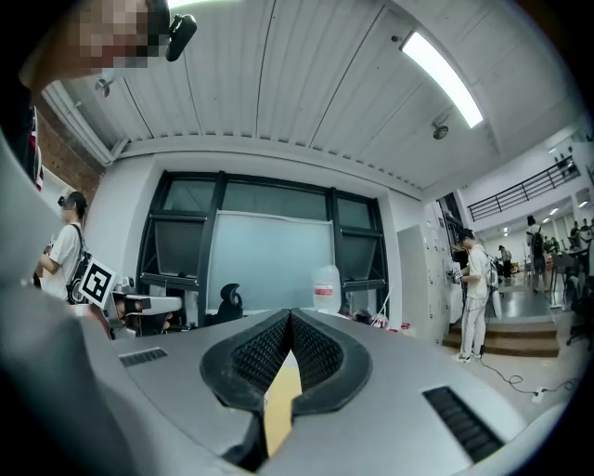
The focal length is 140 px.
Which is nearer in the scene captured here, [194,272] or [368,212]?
[194,272]

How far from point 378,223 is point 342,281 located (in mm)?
1273

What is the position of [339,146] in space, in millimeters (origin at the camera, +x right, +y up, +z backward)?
(599, 1259, -1658)

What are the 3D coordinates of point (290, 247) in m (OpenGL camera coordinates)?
(-0.063, -0.107, -1.822)

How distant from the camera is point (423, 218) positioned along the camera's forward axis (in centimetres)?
225.0

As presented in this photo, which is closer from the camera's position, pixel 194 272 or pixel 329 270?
pixel 329 270

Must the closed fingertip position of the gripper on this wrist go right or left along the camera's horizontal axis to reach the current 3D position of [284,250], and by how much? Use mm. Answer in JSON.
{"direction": "left", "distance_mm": 127}

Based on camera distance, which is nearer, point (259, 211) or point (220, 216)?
point (220, 216)

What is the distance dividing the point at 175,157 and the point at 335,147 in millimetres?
2134

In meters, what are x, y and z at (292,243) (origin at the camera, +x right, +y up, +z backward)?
(-0.027, -0.047, -1.847)

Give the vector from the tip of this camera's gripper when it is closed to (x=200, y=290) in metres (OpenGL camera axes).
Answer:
(-1.045, -0.512, -1.237)

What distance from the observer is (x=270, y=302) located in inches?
63.05

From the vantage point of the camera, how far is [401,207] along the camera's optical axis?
2.099 meters

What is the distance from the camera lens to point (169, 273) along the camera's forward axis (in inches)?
57.60

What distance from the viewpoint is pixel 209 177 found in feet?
5.745

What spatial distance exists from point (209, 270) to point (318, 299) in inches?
49.61

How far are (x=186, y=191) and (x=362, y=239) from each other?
2.834 meters

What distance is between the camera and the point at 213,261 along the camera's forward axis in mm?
1539

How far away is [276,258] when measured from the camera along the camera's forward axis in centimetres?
174.4

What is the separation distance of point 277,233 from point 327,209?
0.915 m

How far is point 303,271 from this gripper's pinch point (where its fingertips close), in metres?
1.727

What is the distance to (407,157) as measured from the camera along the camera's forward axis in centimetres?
161.6

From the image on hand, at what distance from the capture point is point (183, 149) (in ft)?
4.412

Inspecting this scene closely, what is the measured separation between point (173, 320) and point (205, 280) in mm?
759

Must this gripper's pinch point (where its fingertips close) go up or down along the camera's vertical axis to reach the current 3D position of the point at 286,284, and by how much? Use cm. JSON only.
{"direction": "down", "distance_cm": 49.8}
